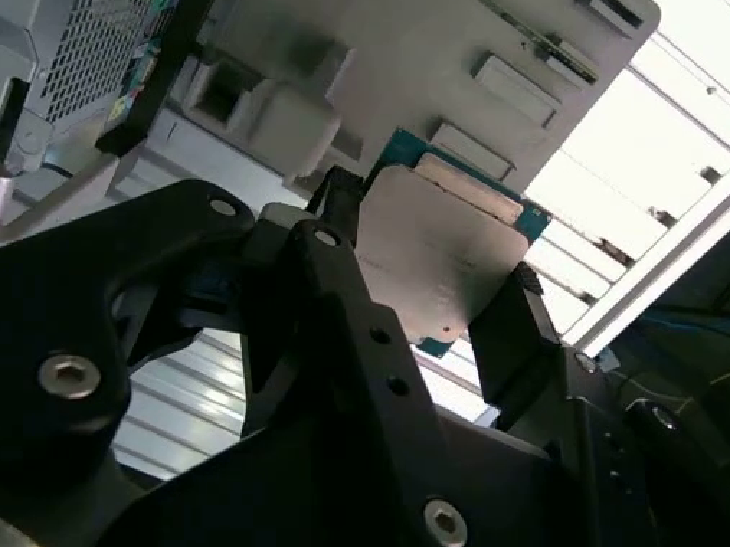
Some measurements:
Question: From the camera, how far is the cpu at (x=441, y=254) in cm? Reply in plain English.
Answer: Estimated at 14.3 cm.

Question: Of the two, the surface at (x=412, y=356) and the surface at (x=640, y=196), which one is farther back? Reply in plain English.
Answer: The surface at (x=640, y=196) is the farther one.

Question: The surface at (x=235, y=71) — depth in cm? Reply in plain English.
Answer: Close to 34.0 cm.

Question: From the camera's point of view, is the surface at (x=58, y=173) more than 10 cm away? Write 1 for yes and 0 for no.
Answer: 1

